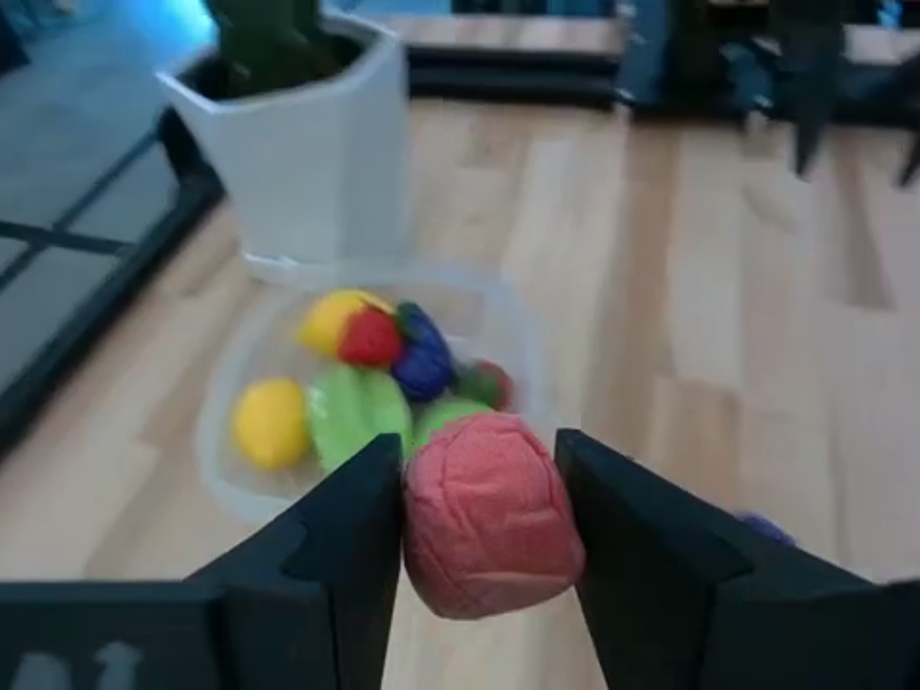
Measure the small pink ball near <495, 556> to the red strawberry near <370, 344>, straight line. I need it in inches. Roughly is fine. 10
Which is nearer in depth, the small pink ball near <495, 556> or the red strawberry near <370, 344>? small pink ball
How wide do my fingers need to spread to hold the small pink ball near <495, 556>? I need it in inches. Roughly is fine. 1
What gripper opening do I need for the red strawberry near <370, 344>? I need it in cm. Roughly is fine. 3
